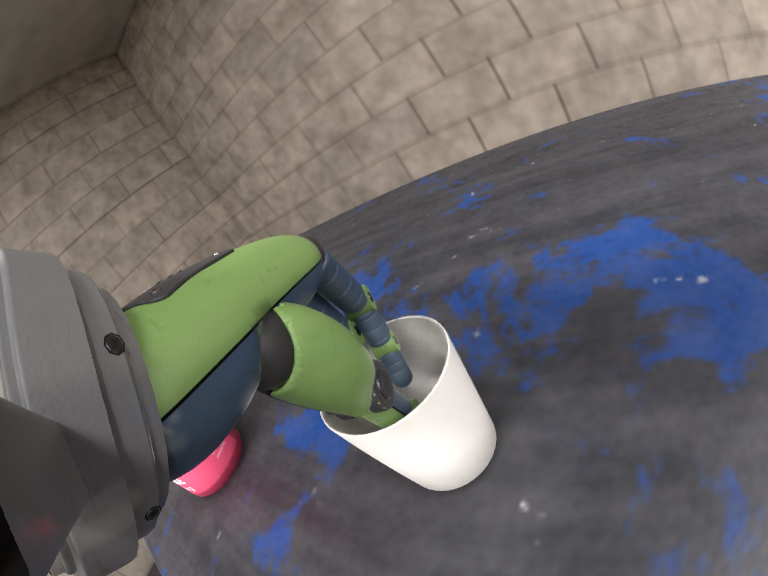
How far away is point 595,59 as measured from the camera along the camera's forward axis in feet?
2.775

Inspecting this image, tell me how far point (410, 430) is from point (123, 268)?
2166mm

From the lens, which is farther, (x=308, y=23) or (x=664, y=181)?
(x=308, y=23)

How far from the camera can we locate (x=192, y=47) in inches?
53.03

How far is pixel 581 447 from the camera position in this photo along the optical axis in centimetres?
15.1

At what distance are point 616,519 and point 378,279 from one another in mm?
404

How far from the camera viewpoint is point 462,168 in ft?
2.141

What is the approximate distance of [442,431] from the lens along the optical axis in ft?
0.474

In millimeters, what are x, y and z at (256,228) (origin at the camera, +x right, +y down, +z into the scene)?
(-935, -436, 2255)

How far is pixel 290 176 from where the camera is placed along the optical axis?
1.813m

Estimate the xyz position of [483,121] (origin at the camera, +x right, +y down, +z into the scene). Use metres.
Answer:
(0.422, -0.706, 1.224)

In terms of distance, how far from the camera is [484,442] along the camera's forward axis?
0.172m

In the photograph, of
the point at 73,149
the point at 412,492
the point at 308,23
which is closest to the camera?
the point at 412,492

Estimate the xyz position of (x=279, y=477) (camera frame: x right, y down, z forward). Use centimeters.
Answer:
(-9.9, 18.0, 26.5)

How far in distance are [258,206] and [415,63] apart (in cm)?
142.0

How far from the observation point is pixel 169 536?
257 mm

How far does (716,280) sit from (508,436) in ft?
0.649

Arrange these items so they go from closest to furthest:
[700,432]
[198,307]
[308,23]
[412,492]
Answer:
[198,307] → [700,432] → [412,492] → [308,23]

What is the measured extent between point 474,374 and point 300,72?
1.633m

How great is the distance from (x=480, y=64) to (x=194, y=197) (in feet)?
6.603

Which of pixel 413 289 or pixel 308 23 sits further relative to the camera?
pixel 308 23

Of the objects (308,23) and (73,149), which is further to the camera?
(73,149)

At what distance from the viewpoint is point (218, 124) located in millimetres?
1707
